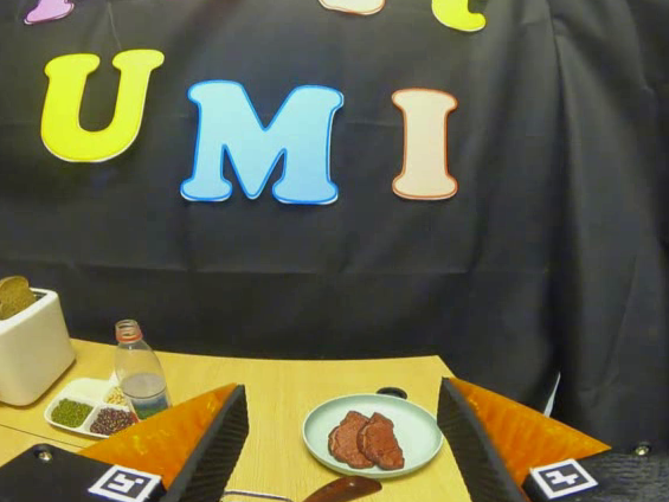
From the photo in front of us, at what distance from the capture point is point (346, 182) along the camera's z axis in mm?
821

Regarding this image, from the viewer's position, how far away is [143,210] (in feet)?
2.553

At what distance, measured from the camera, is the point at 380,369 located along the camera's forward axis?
2.291 ft

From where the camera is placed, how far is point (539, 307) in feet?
2.662

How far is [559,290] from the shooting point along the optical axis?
77.6 centimetres

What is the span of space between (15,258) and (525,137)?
1.353 m

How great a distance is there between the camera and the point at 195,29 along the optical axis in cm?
73.1

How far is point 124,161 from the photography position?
0.755m

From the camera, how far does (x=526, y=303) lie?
820 millimetres

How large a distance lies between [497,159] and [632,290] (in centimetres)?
48.1

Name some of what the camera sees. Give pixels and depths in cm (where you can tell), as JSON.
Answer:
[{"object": "small divided dish", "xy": [88, 409], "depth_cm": 46.0}, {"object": "bottle", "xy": [140, 372], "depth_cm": 39.2}, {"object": "plate", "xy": [407, 417], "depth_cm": 51.9}, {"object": "toaster", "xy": [14, 347]}]

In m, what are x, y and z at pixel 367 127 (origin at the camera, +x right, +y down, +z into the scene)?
(0.074, -0.311, 0.812)

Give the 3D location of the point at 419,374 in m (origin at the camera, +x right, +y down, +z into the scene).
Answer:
(0.158, 0.265, 0.673)

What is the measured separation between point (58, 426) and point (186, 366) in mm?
307

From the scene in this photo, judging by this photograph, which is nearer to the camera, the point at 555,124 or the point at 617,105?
the point at 617,105

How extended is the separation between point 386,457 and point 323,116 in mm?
747
